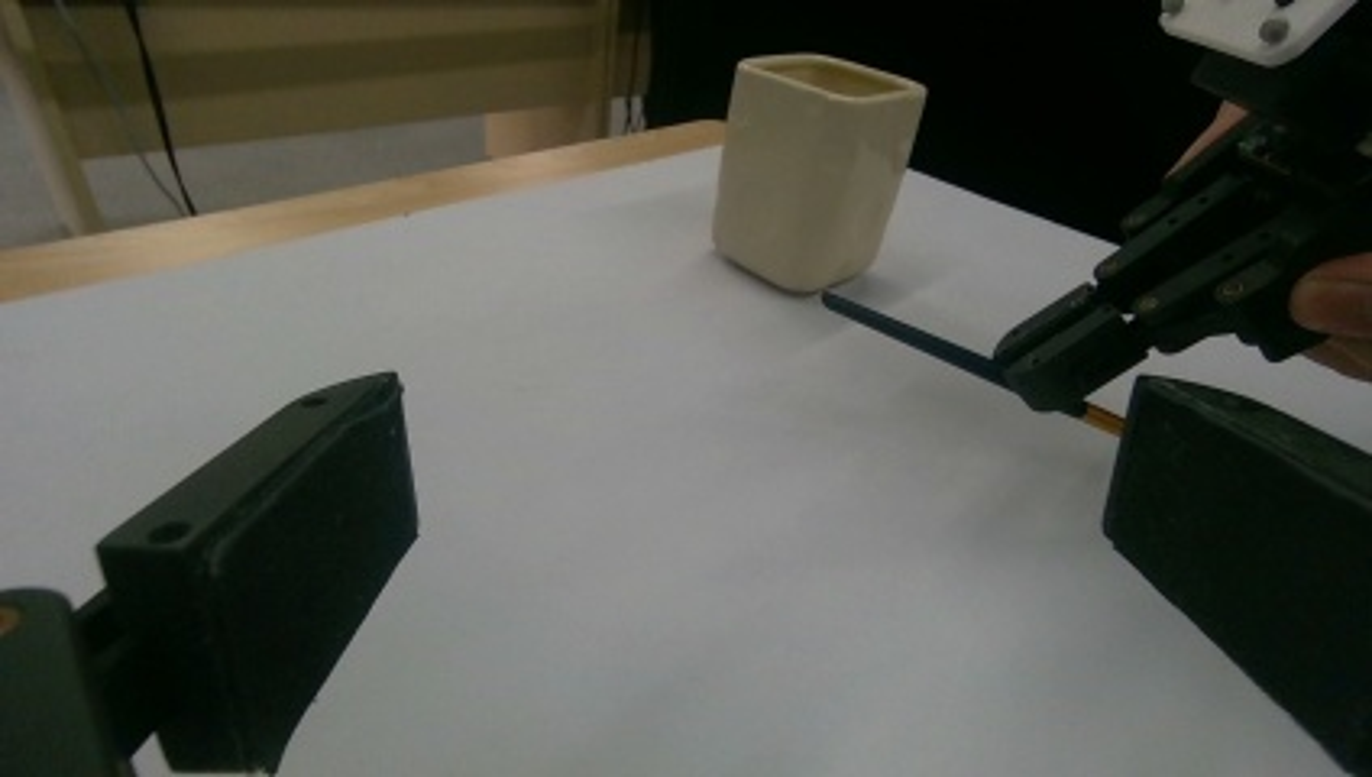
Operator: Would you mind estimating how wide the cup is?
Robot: 9.7 cm
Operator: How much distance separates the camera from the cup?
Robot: 34.7 cm
